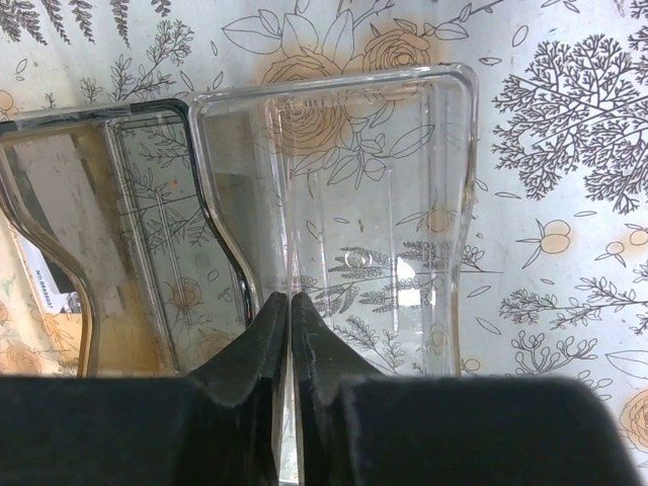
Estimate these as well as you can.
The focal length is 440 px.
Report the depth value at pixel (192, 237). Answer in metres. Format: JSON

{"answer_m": 0.218}

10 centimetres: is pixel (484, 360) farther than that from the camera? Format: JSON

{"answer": true}

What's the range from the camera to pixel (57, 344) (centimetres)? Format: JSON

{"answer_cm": 26.3}

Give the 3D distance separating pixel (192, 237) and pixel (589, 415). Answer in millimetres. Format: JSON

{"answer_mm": 204}

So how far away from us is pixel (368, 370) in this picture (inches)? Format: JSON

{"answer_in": 3.3}

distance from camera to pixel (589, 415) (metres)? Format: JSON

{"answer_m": 0.033}

